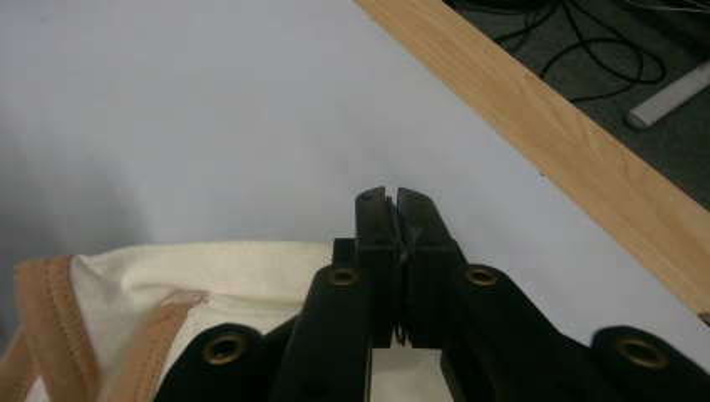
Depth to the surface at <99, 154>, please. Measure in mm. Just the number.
245
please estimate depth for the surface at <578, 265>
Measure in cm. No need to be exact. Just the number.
22
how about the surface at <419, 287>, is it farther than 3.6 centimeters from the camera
Yes
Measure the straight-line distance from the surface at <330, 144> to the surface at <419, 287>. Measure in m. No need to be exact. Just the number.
0.19
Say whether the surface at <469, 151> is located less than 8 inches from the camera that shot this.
No
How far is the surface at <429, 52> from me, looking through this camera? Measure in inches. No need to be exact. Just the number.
13
